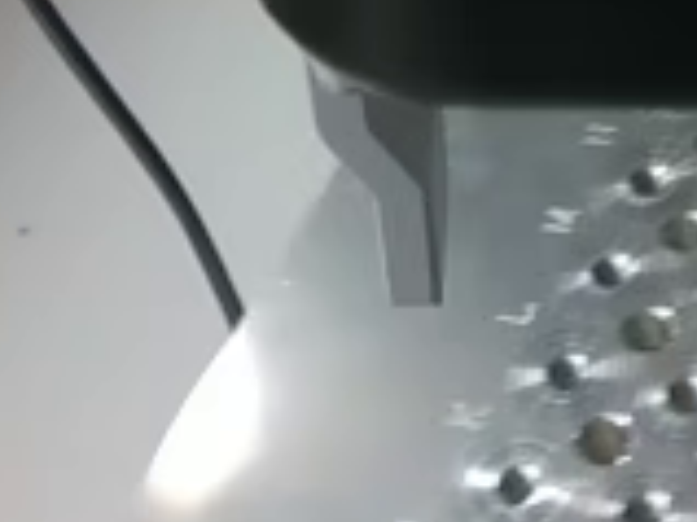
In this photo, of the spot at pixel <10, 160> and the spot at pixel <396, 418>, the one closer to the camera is the spot at pixel <396, 418>.
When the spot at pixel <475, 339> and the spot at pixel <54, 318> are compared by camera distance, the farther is the spot at pixel <54, 318>.
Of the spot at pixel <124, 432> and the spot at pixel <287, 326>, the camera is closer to the spot at pixel <287, 326>.
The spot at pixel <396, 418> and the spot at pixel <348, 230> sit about 4.3 cm from each other.
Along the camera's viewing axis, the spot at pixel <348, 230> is 24.1 cm out.
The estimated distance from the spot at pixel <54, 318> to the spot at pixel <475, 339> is 112.3 cm.
